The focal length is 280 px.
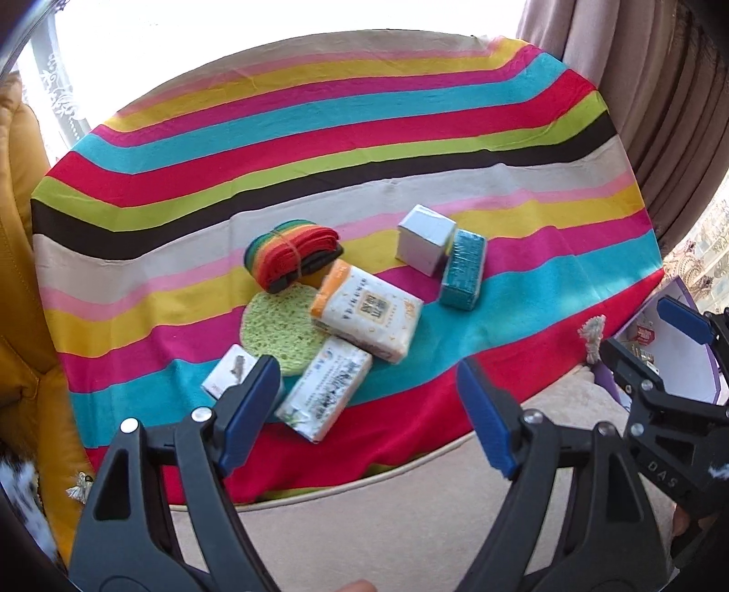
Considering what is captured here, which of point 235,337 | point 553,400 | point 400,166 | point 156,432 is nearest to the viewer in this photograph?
point 156,432

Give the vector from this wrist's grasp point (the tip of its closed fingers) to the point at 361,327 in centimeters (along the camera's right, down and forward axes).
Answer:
(-0.5, -0.7, 5.8)

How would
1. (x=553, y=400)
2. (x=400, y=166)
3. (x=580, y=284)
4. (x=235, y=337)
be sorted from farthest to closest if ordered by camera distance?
(x=400, y=166), (x=580, y=284), (x=235, y=337), (x=553, y=400)

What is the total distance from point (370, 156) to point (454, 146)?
13.4 cm

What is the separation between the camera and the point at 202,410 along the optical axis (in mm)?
71

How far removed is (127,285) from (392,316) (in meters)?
0.315

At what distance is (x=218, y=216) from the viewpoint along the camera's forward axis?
301 mm

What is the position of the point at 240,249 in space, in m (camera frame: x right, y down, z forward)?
(-0.133, -0.038, 0.268)

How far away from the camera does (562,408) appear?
0.526 ft

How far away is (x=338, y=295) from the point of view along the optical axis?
194 millimetres

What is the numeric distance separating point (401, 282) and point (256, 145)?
311 millimetres

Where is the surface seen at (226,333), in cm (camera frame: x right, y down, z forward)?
(-12.5, 4.2, 22.2)

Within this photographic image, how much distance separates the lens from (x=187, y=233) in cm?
28.9

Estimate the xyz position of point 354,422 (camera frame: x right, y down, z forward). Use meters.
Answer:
(-0.011, 0.097, 0.184)

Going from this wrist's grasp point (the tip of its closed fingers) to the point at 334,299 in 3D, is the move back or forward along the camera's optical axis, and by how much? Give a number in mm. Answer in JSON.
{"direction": "forward", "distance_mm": 61}

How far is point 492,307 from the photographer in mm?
222

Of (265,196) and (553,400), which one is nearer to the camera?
(553,400)

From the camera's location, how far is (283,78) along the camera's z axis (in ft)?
1.205

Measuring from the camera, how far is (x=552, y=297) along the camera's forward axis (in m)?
0.233

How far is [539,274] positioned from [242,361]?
27.6 centimetres

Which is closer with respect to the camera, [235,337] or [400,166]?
[235,337]

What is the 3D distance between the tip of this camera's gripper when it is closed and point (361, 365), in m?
0.057

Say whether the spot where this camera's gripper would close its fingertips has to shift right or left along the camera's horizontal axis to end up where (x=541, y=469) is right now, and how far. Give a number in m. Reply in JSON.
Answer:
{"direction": "right", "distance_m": 0.043}

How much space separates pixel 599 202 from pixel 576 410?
0.356 meters

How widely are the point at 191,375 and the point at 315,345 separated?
0.114 metres

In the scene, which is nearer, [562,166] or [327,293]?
[327,293]

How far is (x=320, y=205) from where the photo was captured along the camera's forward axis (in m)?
0.302
